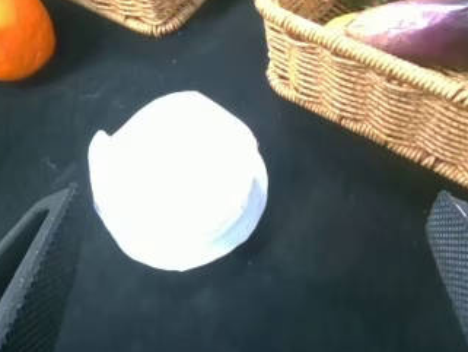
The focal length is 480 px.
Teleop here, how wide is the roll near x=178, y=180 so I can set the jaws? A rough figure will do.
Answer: about 10 centimetres
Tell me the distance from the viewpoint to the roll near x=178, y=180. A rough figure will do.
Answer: about 27 centimetres
